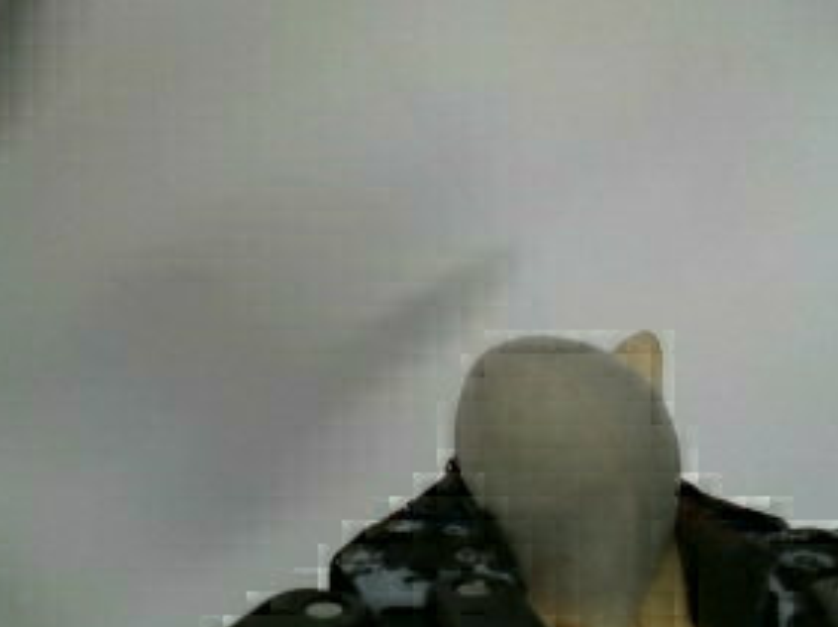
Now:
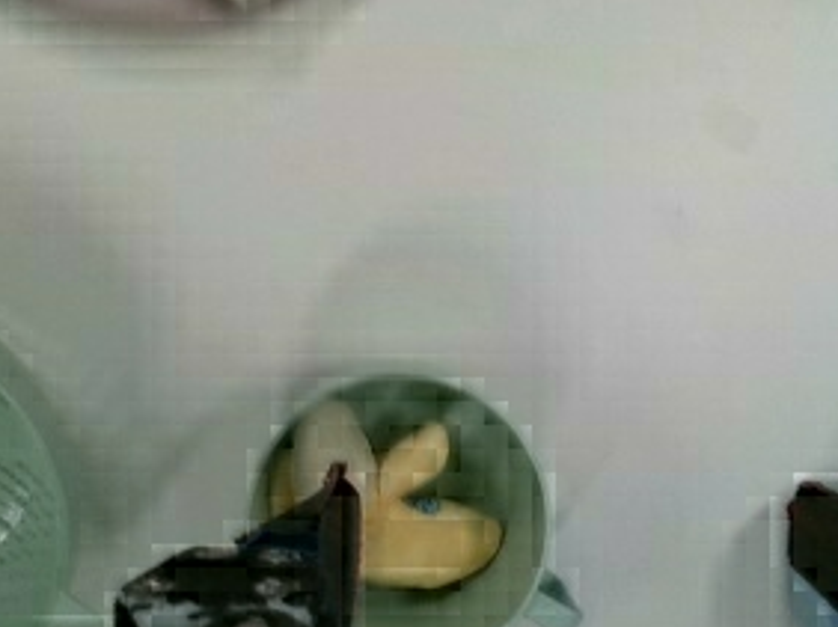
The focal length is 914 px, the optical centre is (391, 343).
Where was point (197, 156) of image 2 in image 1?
out of view
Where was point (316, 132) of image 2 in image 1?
out of view
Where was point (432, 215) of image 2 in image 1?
out of view
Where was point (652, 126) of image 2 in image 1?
out of view
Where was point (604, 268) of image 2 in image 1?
out of view
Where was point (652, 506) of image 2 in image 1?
out of view
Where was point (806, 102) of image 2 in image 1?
out of view
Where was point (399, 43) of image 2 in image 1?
out of view
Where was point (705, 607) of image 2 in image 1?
out of view
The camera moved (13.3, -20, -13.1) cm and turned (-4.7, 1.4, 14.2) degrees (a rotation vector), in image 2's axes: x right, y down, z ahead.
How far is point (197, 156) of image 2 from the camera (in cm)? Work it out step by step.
In image 1: out of view, so can't triangulate
Depth by eye ≈ 40.6 cm
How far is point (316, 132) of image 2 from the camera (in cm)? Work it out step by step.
In image 1: out of view, so can't triangulate
Depth by eye ≈ 40.6 cm
